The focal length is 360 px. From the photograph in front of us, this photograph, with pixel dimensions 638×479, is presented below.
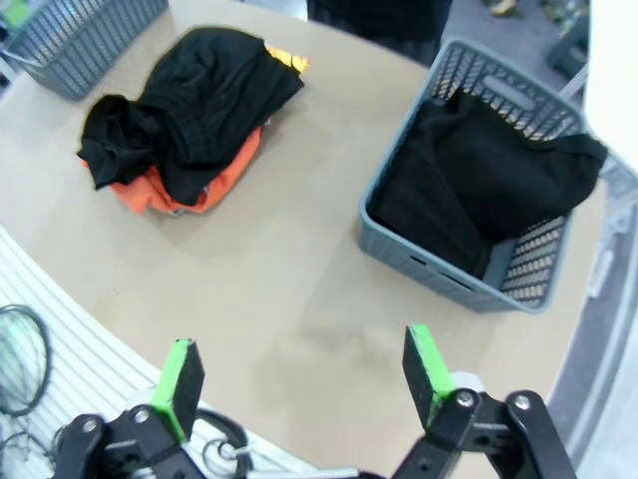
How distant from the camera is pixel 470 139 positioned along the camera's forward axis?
1.237 ft

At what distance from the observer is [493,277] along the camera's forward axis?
44.8 cm

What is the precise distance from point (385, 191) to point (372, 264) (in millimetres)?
121

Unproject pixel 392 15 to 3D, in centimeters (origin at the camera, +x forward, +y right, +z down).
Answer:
(60.0, 14.3, -45.7)

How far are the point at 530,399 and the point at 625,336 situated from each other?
188.5 centimetres

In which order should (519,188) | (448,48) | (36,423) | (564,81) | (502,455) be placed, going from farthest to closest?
(564,81) → (36,423) → (448,48) → (519,188) → (502,455)

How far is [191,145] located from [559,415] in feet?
5.47

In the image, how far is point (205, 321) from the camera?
0.44 meters

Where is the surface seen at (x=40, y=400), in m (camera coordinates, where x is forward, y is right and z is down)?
(0.526, -0.560, 0.304)

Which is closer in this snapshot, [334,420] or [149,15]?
[334,420]

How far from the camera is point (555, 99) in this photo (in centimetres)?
39.0

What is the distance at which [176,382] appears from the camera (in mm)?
106

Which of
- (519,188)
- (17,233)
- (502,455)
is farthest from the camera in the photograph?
(17,233)

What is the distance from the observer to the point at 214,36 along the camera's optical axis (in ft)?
1.39

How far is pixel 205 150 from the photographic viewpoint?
407mm

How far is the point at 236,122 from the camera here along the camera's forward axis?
420 mm

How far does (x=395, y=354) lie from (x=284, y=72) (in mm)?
384

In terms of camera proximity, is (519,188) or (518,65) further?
(518,65)

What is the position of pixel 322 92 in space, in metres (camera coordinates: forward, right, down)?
(0.520, 0.005, -0.238)

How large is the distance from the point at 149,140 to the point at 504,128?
0.45 m

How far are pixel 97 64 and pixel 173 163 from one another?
32.7 cm

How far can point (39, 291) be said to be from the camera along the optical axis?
1.894ft
